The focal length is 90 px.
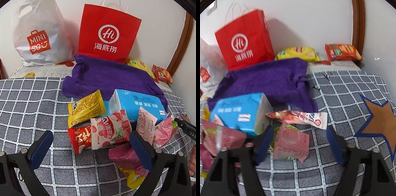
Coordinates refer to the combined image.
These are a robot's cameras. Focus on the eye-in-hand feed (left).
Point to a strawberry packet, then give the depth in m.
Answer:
(110,130), 0.153 m

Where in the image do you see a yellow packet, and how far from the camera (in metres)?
(85, 108), 0.179 metres

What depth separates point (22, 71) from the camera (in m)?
0.279

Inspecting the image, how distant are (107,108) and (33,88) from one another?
0.725 ft

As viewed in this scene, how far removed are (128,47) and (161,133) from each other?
0.355 metres

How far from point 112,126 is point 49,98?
0.562ft

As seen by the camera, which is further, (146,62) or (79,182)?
(146,62)

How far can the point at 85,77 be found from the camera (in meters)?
0.308

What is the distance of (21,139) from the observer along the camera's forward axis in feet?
0.428

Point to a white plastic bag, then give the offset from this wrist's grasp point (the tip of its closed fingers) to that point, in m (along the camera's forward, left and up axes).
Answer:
(40, 37), offset (0.111, 0.192, 0.271)

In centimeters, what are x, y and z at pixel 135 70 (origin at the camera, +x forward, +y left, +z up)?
(41.1, -18.3, 13.7)

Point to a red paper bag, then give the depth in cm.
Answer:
(108, 33), 30.4 cm

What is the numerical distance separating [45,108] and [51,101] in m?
0.026

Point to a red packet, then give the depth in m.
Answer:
[80,139], 0.155 m

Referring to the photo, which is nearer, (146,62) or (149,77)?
(149,77)

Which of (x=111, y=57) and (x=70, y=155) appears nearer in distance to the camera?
(x=70, y=155)

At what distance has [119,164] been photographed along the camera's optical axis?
0.436 ft

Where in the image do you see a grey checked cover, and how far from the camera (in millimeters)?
[18, 108], 175 millimeters

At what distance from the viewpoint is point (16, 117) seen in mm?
160

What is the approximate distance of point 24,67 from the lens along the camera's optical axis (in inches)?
11.92

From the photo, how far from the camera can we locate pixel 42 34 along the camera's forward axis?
8.95 inches

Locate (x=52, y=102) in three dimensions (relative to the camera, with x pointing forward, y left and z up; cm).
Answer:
(21.4, 11.4, -0.9)

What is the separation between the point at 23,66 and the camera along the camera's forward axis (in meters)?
0.306
